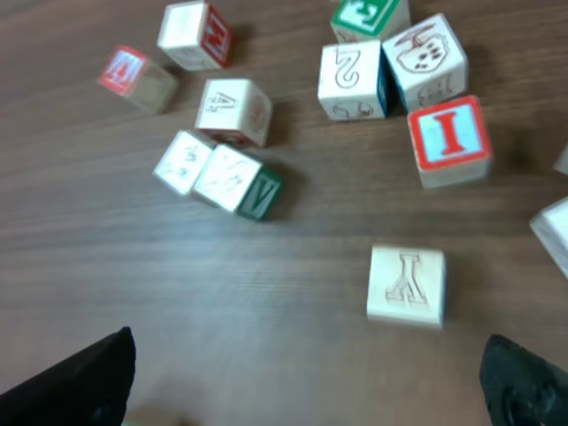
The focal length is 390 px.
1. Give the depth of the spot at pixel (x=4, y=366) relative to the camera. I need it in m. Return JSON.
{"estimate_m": 0.290}
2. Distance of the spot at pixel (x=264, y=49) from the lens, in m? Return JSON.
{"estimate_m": 0.251}
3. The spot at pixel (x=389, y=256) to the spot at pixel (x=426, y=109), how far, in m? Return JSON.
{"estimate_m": 0.068}
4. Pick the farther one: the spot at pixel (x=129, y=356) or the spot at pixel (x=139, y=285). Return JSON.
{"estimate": "spot at pixel (x=139, y=285)"}
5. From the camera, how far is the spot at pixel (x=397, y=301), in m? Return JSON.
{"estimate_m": 0.158}
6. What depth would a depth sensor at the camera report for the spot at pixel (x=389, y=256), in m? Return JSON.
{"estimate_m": 0.163}
